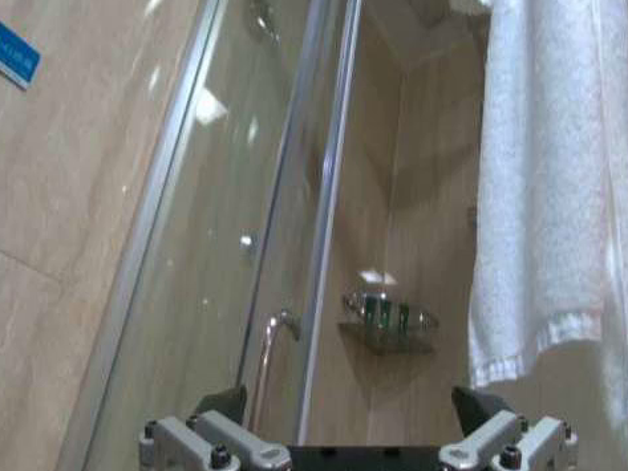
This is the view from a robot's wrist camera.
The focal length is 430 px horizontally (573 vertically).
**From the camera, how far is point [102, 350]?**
0.773 meters

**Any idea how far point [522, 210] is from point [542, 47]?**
0.120 meters

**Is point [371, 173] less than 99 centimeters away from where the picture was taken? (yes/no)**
no

